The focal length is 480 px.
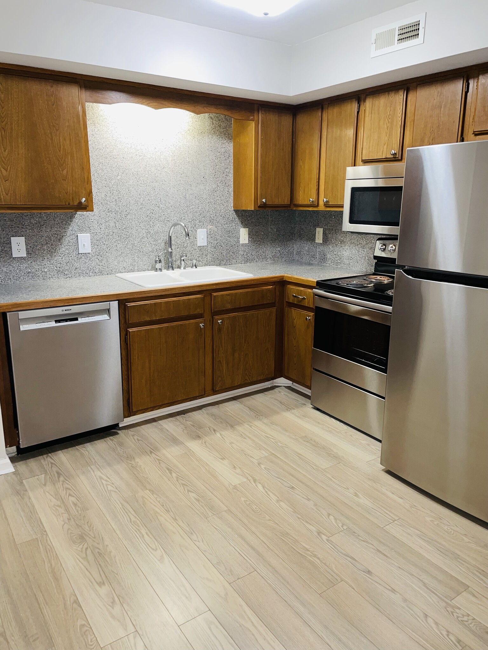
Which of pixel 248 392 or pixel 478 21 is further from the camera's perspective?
pixel 248 392

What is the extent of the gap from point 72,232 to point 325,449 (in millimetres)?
2076

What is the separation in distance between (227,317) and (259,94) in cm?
155

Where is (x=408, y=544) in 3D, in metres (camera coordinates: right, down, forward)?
(0.70, 0.93, 2.02)

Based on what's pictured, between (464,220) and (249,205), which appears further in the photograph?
(249,205)

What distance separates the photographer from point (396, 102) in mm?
2840

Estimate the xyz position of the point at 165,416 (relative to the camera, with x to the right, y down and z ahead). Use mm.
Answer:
(-521, 610, 3170)

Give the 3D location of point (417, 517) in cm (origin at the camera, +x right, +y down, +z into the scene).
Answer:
(80, 88, 219)

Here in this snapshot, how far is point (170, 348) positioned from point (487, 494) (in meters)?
1.88

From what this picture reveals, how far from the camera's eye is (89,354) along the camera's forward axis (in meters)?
2.70

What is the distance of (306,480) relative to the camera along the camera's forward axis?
2459 millimetres

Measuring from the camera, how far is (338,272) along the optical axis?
11.5 feet

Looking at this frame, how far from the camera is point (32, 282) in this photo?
2953 mm

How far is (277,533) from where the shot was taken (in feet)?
6.81

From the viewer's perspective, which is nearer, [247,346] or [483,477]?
[483,477]

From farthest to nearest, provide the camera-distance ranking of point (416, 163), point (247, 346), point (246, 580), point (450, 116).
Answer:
point (247, 346)
point (450, 116)
point (416, 163)
point (246, 580)

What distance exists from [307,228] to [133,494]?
256cm

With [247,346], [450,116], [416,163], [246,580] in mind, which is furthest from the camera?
[247,346]

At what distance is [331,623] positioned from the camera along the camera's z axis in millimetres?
1628

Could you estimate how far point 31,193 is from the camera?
2.63 meters

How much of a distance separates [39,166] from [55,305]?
78 centimetres

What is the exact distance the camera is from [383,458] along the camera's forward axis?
2527 millimetres

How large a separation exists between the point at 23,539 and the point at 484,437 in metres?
2.00
